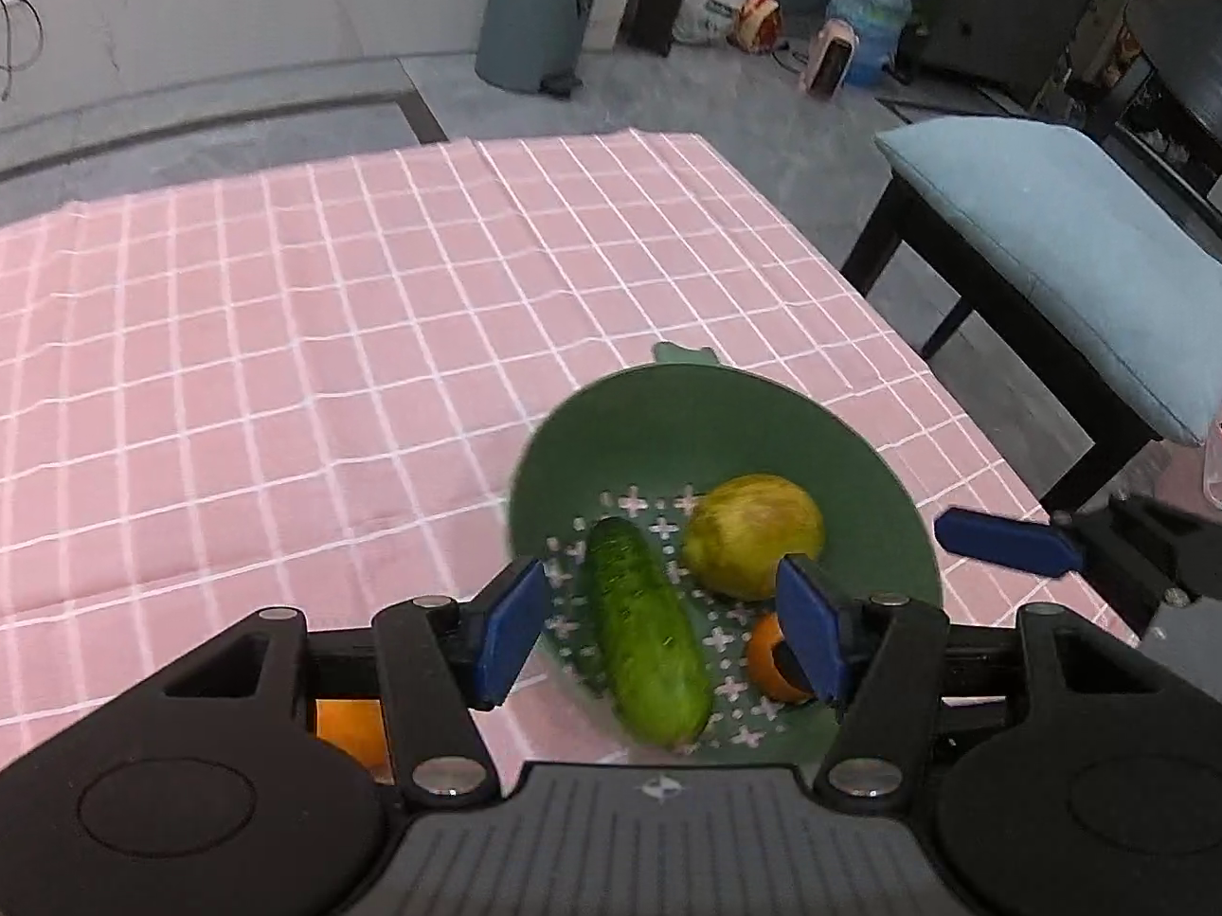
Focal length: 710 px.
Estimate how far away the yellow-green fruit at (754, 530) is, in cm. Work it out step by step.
True size ≈ 6.2 cm
Edge pixels: (698, 580), (804, 487)
Apparent size = √((804 − 698)² + (580 − 487)²) = 141 px
Depth = focal length × true size / apparent size = 710 × 6.2 / 141 = 31.2 cm
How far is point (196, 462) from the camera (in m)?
0.28
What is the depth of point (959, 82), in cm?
260.4
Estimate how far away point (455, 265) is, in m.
0.42
